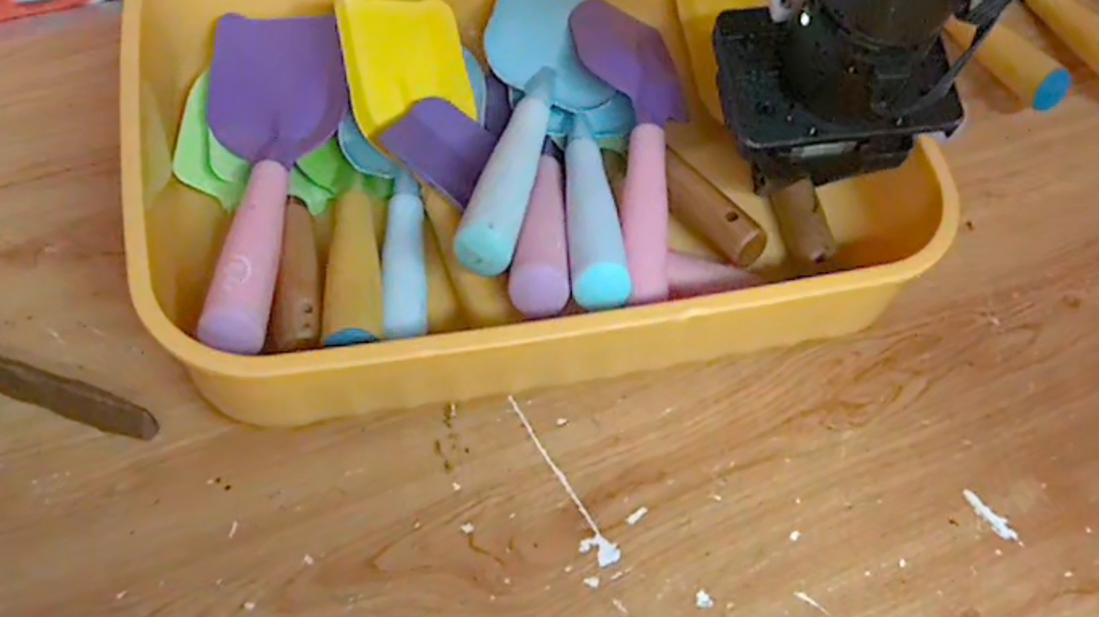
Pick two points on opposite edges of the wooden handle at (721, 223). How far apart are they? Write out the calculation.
True span ≈ 6.0 cm
Endpoints: (666, 175), (758, 255)
Span in the image = sqrt((758 - 666)^2 + (255 - 175)^2) = 122 px
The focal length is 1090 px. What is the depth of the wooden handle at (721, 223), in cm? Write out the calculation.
Distance from the camera = focal length * true span / span in the image = 1090 * 6.0 / 122 = 53.6 cm
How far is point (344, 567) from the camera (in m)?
0.433
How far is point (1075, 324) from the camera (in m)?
0.550
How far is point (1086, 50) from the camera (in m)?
0.637
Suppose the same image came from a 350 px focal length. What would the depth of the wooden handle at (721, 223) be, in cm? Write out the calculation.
Distance from the camera = focal length * true span / span in the image = 350 * 6.0 / 122 = 17.2 cm
